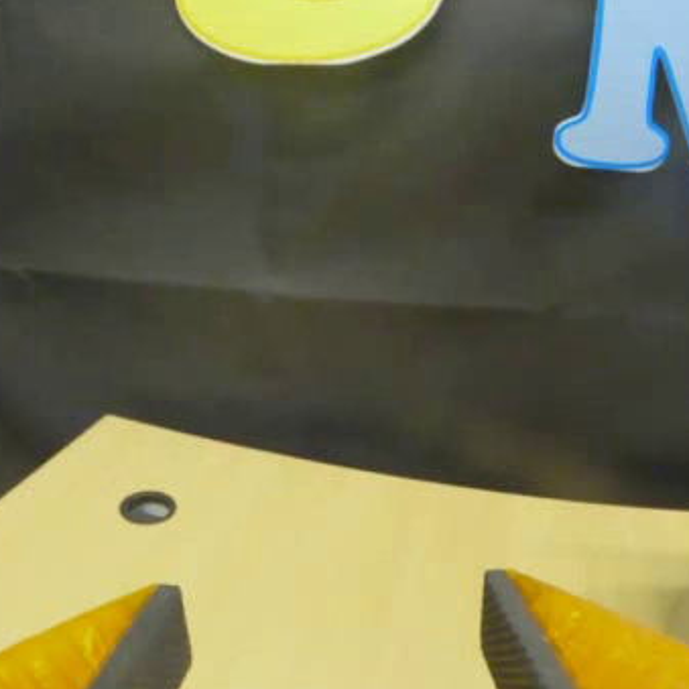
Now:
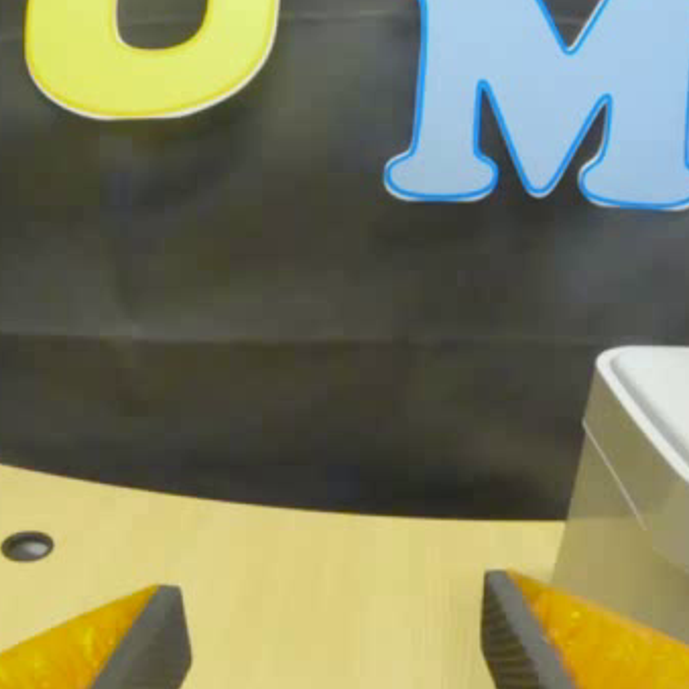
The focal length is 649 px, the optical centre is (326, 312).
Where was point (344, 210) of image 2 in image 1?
[509, 173]
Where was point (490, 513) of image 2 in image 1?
[638, 498]
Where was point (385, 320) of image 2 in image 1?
[548, 291]
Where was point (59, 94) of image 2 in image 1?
[212, 36]
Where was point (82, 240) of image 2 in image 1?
[232, 190]
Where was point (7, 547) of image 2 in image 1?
[125, 508]
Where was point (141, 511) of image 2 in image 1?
[271, 475]
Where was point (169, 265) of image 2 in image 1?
[325, 220]
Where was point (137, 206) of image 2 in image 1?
[293, 156]
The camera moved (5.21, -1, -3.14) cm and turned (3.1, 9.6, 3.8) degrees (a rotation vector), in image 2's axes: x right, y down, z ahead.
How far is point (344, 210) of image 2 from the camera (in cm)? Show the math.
In image 1: (509, 173)
Lens distortion: too large to triangulate
Estimated depth ≈ 67.5 cm
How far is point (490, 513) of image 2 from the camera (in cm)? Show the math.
In image 1: (638, 498)
Lens distortion: too large to triangulate
Estimated depth ≈ 72.5 cm
